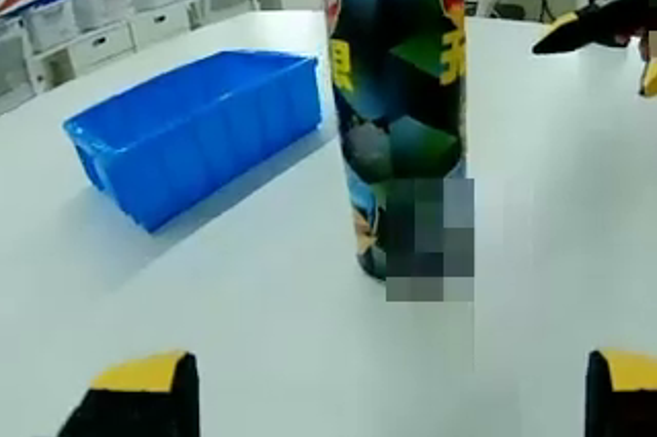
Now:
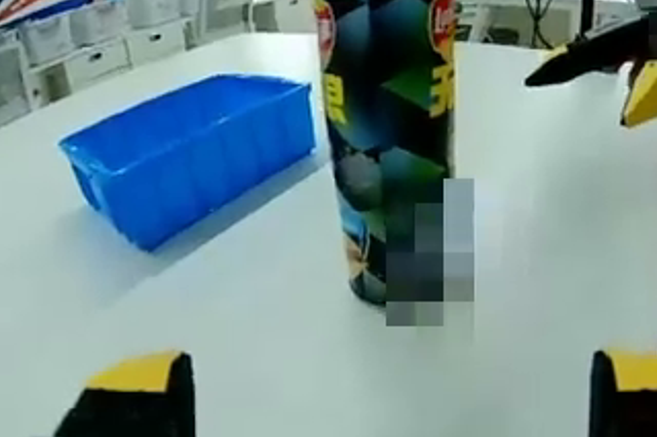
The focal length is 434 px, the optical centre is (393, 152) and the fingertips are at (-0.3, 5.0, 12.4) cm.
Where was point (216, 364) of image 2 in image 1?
[223, 345]
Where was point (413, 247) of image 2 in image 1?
[413, 225]
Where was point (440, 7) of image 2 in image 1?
out of view
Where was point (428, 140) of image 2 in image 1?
[438, 110]
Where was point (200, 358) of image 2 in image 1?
[204, 352]
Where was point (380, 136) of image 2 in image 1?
[389, 104]
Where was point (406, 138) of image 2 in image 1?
[416, 107]
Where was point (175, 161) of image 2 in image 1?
[178, 139]
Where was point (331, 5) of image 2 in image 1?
out of view
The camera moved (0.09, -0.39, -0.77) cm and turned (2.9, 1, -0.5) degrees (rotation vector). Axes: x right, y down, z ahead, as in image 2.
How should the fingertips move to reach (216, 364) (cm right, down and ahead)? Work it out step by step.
Match in image 1: (223, 345)
Lens distortion: too large to triangulate
Estimated depth ≈ 20.8 cm
Right of the camera ≈ -9.9 cm
Down from the camera ≈ 11.9 cm
From the fingertips = (right, down, depth) − fingertips = (-9.9, 11.9, 20.8) − (-0.3, 5.0, 12.4) = (-9.6, 6.9, 8.4) cm
Would the fingertips close on that exact spot? no
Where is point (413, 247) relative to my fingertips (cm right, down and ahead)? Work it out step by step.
Match in image 1: (413, 225)
Lens distortion: small
Corrected for the turn = (413, 225) rotated by (-2.9, -1, 0.5) degrees = (405, 248)
Disparity in x = 405 − 413 = -8 px, too small to triangulate
Estimated depth ≈ 22.9 cm
Right of the camera = (x − centre x) × depth ÷ focal length = (413 − 393) × 22.9 ÷ 434 = 1.1 cm
Down from the camera = (y − centre y) × depth ÷ focal length = (247 − 152) × 22.9 ÷ 434 = 5.0 cm
From the fingertips = (right, down, depth) − fingertips = (1.1, 5.0, 22.9) − (-0.3, 5.0, 12.4) = (1.4, 0.0, 10.5) cm
Would the fingertips close on that exact spot? no
